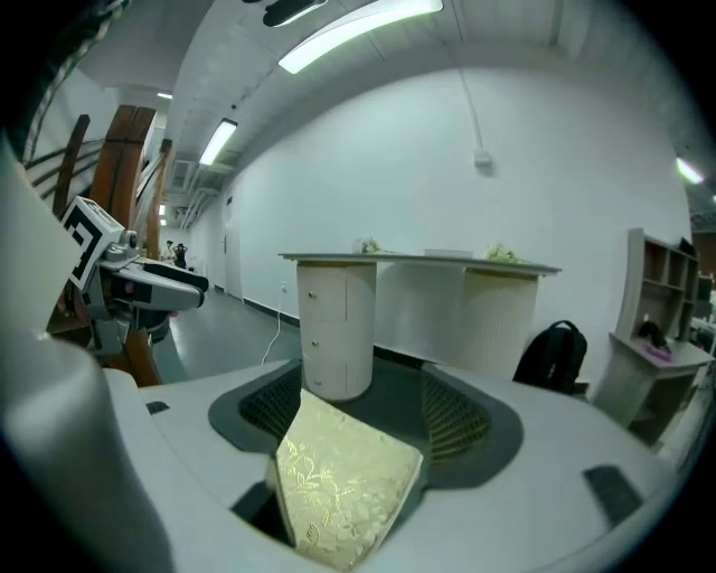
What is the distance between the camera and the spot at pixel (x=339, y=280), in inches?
about 25.3 inches
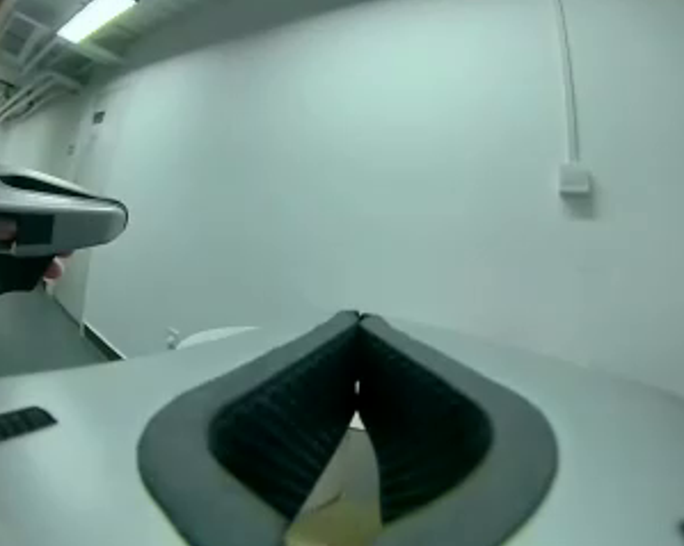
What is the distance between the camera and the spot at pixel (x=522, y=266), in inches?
about 38.7 inches
